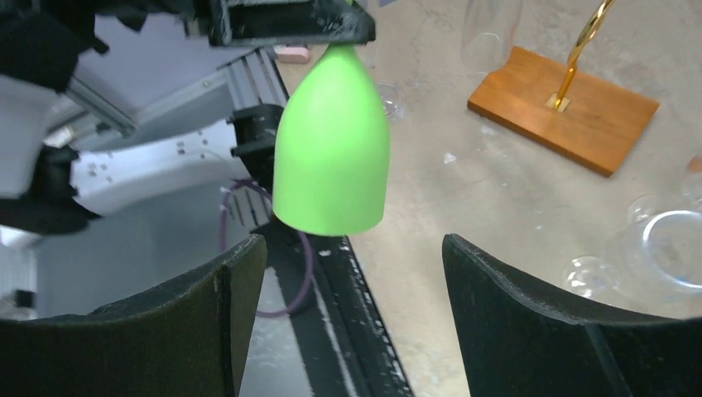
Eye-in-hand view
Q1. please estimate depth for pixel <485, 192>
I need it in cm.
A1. 48.9 centimetres

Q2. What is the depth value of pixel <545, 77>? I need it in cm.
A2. 50.9 centimetres

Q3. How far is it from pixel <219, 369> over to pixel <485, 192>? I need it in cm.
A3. 44.8 centimetres

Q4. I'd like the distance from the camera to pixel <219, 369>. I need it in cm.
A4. 10.0 centimetres

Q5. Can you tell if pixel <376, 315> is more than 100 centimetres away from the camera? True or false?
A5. false

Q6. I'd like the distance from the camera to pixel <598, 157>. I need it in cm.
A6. 45.3 centimetres

